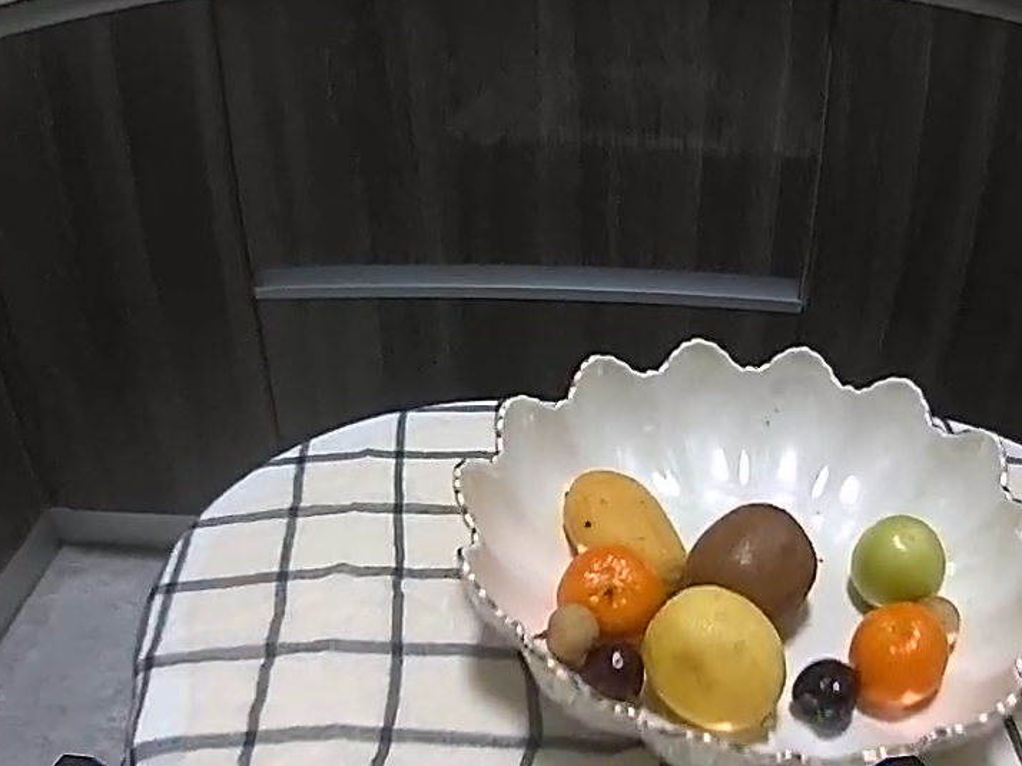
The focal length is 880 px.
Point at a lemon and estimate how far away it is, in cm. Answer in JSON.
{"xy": [714, 659], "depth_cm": 33.0}
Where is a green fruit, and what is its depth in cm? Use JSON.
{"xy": [896, 559], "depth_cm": 38.5}
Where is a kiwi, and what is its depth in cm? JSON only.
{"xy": [753, 554], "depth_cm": 37.7}
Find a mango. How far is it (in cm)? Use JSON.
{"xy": [621, 516], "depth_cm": 42.1}
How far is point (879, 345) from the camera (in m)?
0.89
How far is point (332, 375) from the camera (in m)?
0.99
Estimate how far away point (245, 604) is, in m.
0.44
